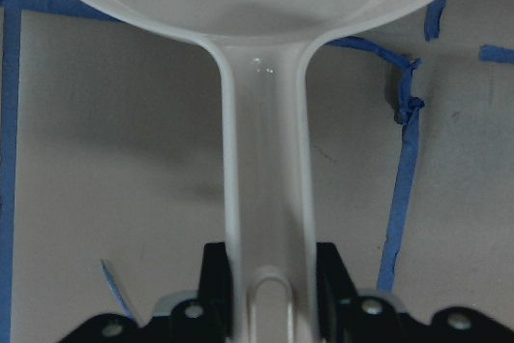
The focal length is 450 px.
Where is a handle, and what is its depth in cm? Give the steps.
Pixel: (268, 197)
Edges: (259, 46), (268, 286)
Apparent size = √((268 − 259)² + (286 − 46)²) = 240 px
Actual size ≈ 8.5 cm
Depth = focal length × actual size ÷ apparent size = 450 × 8.5 ÷ 240 = 15.9 cm
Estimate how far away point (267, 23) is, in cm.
21.9
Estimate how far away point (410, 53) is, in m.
0.256
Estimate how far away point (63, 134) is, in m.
0.264
